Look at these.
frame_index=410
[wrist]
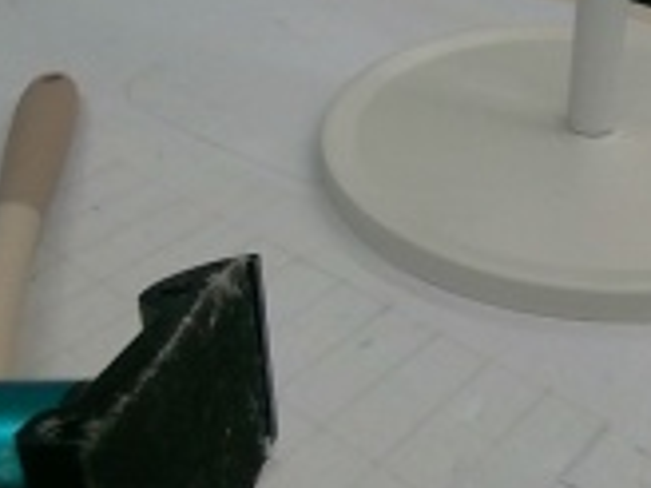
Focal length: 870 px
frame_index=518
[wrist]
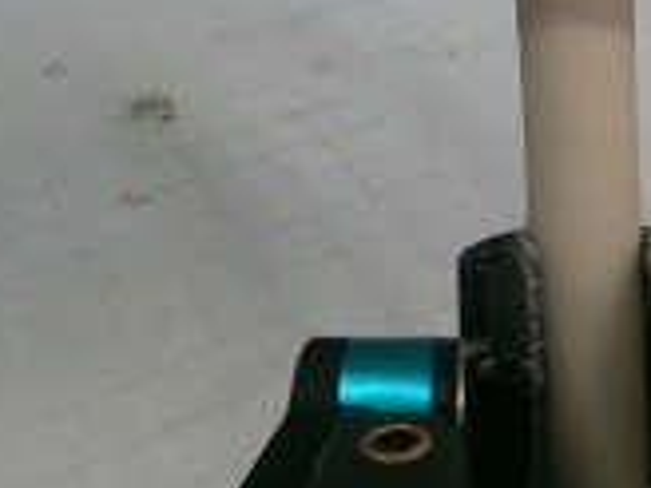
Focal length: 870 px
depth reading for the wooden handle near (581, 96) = 89 mm
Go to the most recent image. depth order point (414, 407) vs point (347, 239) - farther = point (347, 239)
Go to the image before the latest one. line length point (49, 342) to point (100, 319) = 15 mm
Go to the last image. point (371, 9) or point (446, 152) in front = point (446, 152)
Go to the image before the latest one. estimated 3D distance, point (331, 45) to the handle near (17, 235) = 200 mm
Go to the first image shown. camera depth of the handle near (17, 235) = 287 mm
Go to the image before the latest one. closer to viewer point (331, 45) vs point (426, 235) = point (426, 235)
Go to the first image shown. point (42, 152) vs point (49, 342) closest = point (49, 342)
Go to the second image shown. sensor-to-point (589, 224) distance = 91 mm
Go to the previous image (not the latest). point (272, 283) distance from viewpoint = 281 mm
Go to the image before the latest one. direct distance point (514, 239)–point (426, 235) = 28 mm
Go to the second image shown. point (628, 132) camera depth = 90 mm
